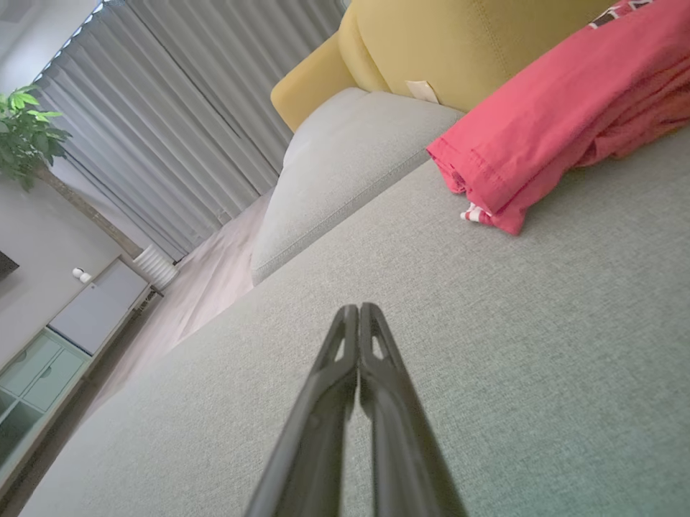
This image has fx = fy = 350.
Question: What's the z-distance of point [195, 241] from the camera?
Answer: It's roughly 4170 mm from the lens.

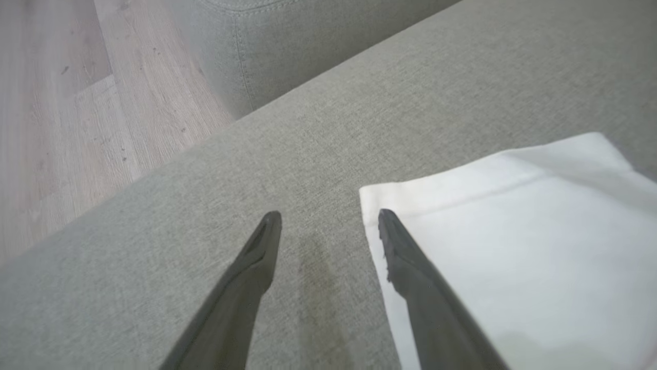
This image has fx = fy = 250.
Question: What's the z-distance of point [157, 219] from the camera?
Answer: It's roughly 136 mm from the lens.

